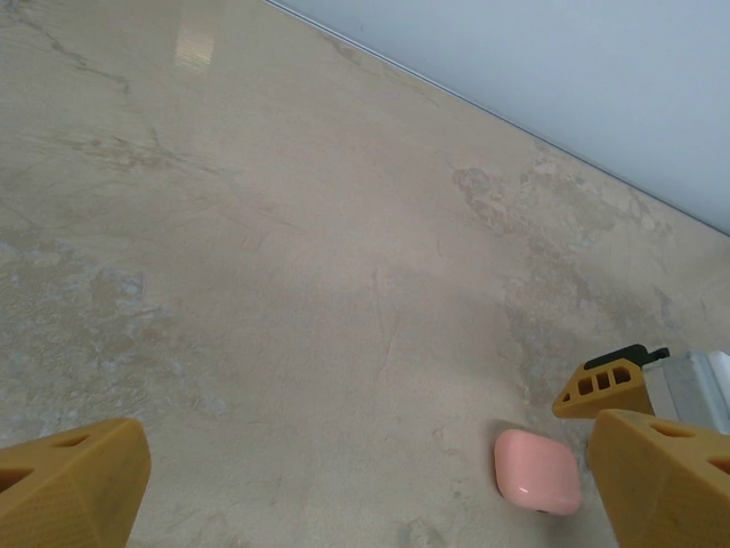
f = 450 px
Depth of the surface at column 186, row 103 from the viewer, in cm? Estimated at 32.5 centimetres.
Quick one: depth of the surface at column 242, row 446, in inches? Close to 8.7 inches.
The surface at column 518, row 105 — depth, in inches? The depth is 25.3 inches.
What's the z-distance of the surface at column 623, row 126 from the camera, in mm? About 660 millimetres from the camera.
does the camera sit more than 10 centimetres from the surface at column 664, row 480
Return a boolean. False
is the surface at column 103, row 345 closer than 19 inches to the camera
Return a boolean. True
